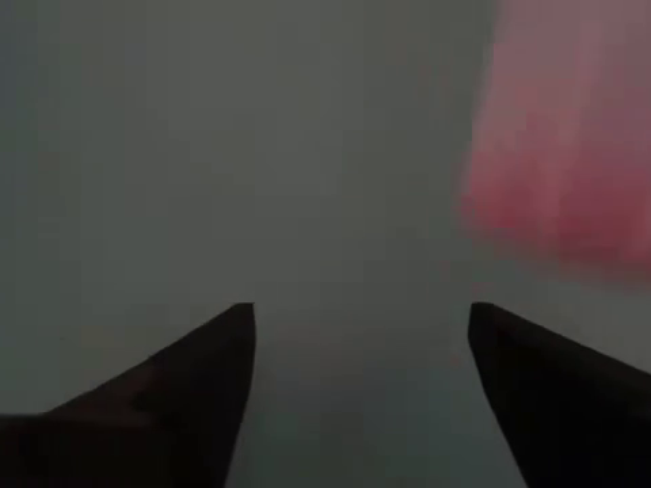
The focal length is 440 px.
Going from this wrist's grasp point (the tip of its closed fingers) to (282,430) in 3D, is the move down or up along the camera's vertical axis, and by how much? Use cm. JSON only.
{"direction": "down", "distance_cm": 3.0}

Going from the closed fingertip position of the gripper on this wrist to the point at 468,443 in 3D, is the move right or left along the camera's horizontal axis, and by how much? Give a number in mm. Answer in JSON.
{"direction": "right", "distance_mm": 29}

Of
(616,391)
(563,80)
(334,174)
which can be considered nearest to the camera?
(616,391)

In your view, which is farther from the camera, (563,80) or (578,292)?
(563,80)

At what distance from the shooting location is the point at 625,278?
0.472 ft

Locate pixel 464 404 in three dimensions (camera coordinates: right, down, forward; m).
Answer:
(0.039, 0.045, 0.123)

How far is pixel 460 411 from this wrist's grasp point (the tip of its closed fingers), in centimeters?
4.1

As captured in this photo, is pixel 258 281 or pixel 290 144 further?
pixel 290 144

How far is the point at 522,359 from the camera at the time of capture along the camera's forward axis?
0.08m

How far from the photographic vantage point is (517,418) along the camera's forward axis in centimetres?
8.5

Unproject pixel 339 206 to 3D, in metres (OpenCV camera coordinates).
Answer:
(0.005, -0.013, 0.148)

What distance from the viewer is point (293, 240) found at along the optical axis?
0.463 ft

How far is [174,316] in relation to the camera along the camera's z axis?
5.04 inches

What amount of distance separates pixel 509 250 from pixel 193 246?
0.337 feet

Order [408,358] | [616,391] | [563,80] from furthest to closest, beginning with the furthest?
[563,80], [408,358], [616,391]

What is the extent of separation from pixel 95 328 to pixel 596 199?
0.559 feet

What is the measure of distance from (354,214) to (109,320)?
0.08 metres

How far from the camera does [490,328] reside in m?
0.09

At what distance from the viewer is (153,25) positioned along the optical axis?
17.8 centimetres

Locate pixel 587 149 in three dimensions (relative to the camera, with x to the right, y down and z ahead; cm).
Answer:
(9.9, -3.6, 16.5)

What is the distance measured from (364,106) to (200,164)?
6.5 cm

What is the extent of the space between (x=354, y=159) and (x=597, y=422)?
0.370 ft

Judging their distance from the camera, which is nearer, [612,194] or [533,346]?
[533,346]

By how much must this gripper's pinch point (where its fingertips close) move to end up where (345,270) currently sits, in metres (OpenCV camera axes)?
(-0.004, -0.012, 0.029)

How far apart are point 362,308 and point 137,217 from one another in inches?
3.05

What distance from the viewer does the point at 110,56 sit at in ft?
0.56

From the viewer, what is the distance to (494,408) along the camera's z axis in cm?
9.4
